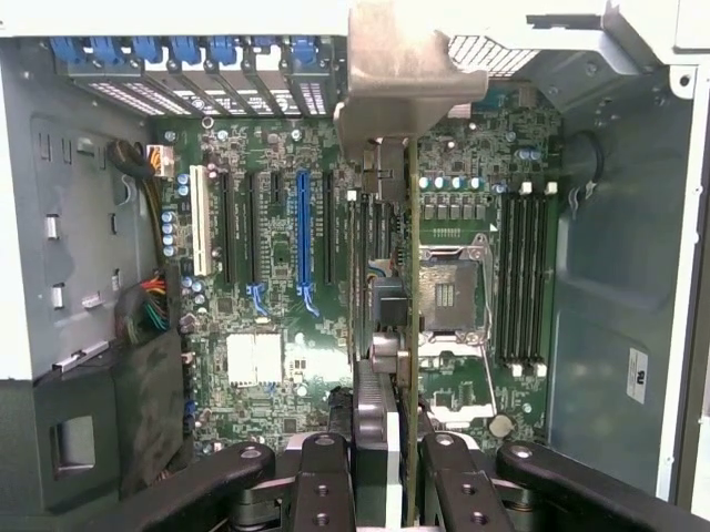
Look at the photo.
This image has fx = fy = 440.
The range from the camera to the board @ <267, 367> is 14 inches.
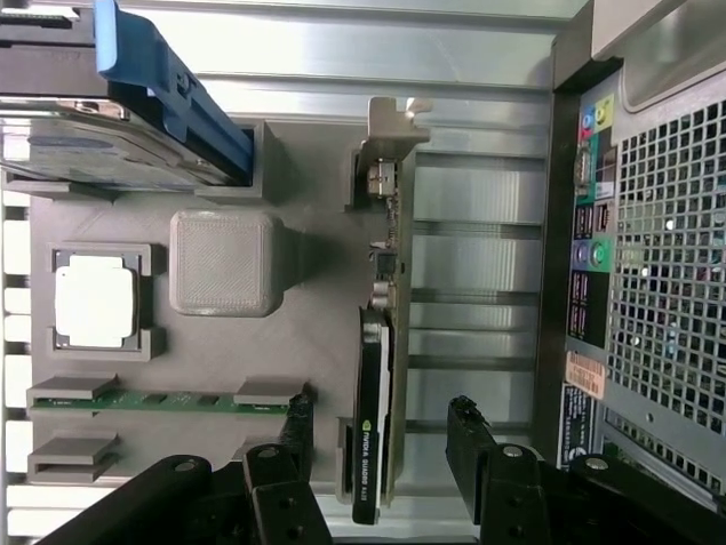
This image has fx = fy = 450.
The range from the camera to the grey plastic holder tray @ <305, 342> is 10 inches.
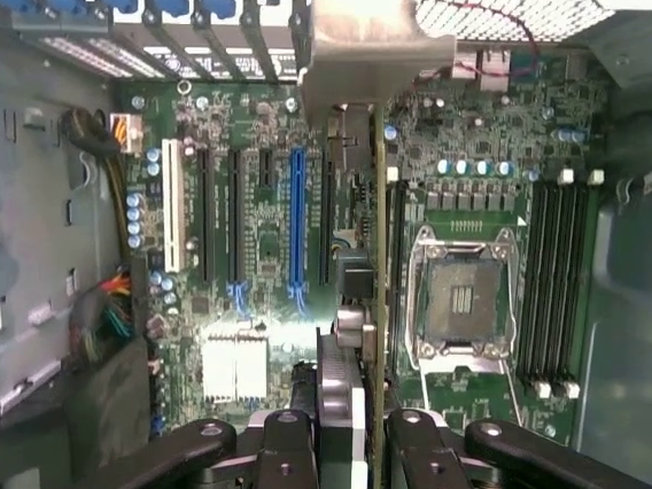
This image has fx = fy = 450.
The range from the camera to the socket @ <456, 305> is 12 inches.
